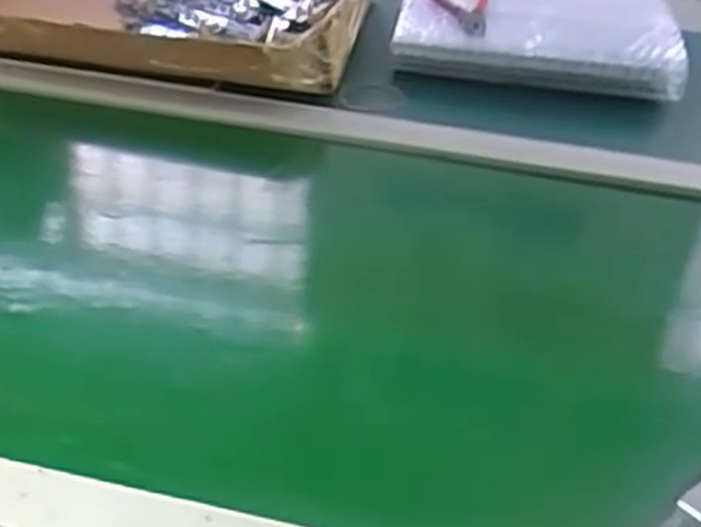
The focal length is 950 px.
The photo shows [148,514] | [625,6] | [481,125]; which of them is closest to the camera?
[148,514]

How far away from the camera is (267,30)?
911mm

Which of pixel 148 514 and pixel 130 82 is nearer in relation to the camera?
pixel 148 514

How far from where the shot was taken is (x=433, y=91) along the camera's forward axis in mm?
901

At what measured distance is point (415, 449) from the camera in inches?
53.18

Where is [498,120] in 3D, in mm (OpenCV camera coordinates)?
(134, -130, 863)

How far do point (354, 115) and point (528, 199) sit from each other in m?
0.173

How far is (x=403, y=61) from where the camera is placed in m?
0.895

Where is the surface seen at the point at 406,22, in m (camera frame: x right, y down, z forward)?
(0.055, -0.237, 0.925)

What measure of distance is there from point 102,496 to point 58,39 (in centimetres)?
51.2

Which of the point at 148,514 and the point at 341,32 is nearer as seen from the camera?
the point at 148,514

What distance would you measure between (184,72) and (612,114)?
15.53 inches

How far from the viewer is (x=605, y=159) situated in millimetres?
814

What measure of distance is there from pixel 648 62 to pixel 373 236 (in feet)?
0.991

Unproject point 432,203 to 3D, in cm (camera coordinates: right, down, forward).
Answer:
(7.7, -5.7, 89.8)

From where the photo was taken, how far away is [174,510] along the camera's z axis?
486 millimetres

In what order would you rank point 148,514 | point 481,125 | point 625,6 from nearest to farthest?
point 148,514, point 481,125, point 625,6

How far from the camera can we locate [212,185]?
1.970 m

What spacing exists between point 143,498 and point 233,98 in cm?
45.7

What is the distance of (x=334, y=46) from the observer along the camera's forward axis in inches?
33.31

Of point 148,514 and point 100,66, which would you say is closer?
point 148,514

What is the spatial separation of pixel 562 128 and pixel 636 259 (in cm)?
14.0

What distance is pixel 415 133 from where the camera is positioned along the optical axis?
823mm
